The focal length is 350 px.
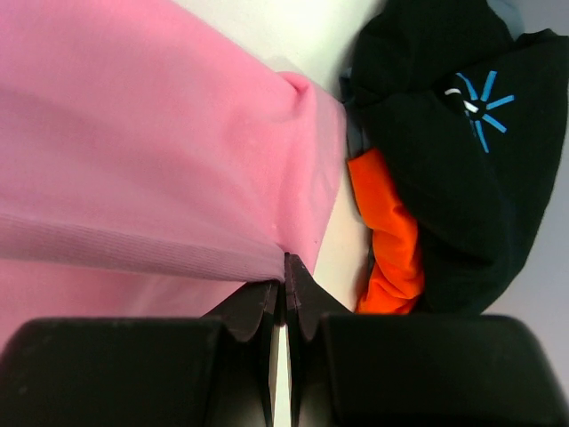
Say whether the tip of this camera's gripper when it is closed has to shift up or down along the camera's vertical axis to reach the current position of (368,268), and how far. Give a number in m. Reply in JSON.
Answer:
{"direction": "down", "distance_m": 0.028}

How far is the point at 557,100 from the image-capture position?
0.224 m

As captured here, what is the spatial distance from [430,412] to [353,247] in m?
0.258

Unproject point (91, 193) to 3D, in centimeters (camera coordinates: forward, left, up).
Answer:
(13.3, 7.3, 0.7)

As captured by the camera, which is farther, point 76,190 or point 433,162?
point 433,162

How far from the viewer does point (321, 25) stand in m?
0.190

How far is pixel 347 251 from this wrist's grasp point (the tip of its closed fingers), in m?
0.138

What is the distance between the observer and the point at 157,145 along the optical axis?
147 millimetres

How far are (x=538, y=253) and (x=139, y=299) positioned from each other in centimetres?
36.6

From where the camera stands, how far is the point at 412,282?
0.258 metres

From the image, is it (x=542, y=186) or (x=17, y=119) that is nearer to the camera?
(x=17, y=119)

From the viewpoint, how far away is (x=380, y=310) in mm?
282

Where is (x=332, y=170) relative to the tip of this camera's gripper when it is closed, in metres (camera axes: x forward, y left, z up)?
(0.067, -0.032, 0.046)

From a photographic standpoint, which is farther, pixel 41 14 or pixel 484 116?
pixel 484 116

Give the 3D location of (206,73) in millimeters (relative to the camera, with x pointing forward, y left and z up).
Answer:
(153, 33, 61)

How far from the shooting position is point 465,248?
0.212m

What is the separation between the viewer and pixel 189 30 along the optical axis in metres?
0.142

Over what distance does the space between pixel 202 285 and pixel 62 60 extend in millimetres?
112

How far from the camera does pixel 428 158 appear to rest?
0.620ft

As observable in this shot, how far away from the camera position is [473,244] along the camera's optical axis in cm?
20.7

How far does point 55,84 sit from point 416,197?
186 mm

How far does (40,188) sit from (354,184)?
0.180 meters

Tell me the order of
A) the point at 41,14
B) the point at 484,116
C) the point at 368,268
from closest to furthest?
the point at 41,14 → the point at 484,116 → the point at 368,268

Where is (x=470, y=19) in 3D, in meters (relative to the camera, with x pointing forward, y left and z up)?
(0.213, -0.117, 0.119)

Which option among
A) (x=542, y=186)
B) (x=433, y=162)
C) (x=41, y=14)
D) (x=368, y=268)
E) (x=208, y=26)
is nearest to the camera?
(x=41, y=14)

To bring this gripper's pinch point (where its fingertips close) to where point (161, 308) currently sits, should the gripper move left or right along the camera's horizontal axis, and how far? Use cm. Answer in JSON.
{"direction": "left", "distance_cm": 5.8}

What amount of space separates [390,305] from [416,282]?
34mm
